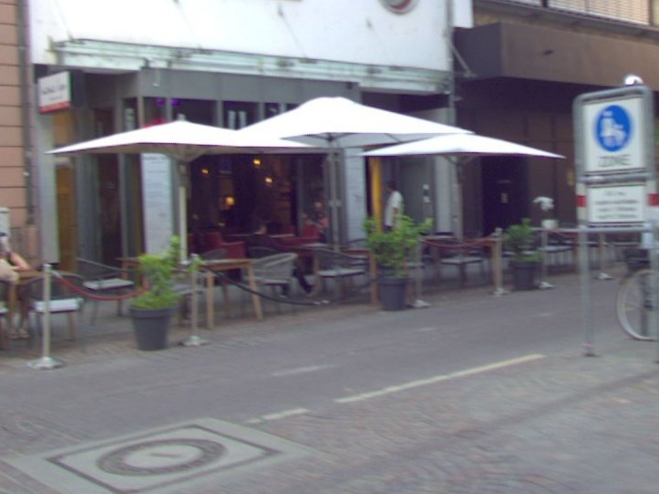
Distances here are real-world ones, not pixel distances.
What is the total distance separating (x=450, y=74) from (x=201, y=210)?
574 cm

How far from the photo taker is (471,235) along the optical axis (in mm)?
15835

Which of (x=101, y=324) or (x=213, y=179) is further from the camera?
(x=213, y=179)

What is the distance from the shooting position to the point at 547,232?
648 inches

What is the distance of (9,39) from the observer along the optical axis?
493 inches

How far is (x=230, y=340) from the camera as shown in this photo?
33.4 ft

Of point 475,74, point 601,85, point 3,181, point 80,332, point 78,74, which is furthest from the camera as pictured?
point 601,85

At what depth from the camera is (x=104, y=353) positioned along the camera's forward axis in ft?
31.5

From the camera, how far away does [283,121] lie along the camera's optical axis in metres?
12.8

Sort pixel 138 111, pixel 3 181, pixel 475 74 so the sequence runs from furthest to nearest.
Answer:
pixel 475 74 → pixel 138 111 → pixel 3 181

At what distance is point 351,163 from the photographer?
16.5 meters

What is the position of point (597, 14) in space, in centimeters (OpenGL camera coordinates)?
(635, 534, -2093)

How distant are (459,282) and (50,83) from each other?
736 centimetres

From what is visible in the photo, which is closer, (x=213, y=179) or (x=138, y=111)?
(x=138, y=111)

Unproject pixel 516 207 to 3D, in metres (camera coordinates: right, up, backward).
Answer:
(4.16, 0.85, -19.89)

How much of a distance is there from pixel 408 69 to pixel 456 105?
4.57 ft

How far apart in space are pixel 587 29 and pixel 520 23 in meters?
2.54

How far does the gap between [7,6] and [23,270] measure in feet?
13.2

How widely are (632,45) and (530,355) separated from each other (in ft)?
54.9

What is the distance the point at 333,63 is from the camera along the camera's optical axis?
53.1ft

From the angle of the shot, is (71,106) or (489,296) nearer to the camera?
(71,106)

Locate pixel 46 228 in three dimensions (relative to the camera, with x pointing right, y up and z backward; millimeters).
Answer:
(-3911, 263, -12971)

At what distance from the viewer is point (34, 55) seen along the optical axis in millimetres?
12817
